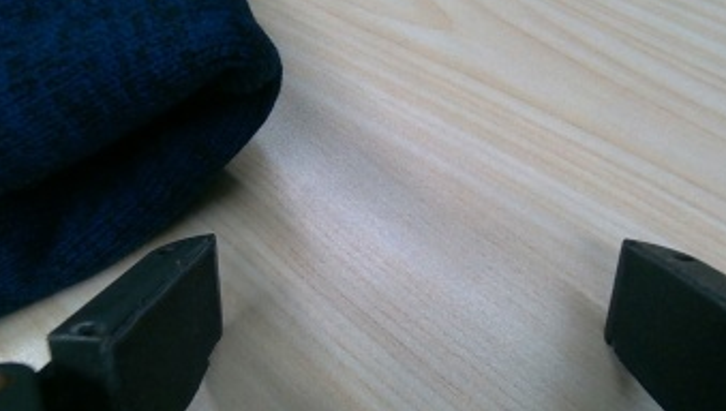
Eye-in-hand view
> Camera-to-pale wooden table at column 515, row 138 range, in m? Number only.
0.128
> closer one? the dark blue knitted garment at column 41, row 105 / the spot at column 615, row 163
dark blue knitted garment at column 41, row 105
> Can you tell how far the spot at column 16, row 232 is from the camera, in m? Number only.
0.110
